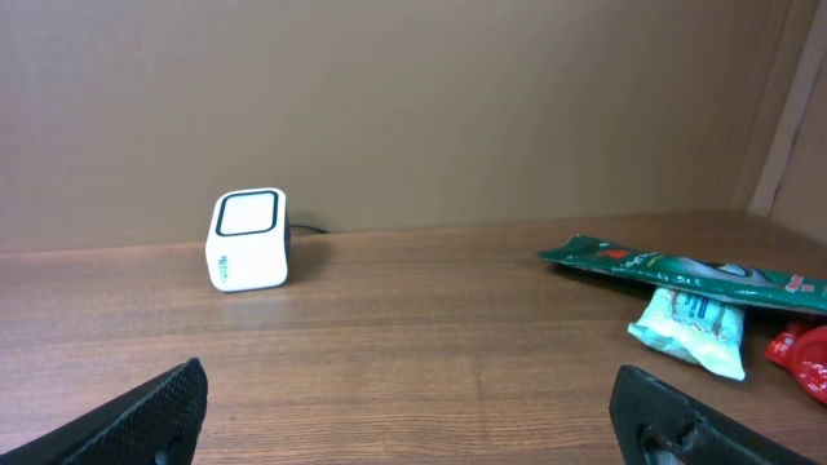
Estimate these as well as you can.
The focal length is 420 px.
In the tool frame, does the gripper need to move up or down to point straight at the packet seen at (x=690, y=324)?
It's down in the gripper's frame.

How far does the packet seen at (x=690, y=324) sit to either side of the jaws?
Looks like 0.241 m right.

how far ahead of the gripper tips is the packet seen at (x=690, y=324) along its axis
Approximately 0.223 m.

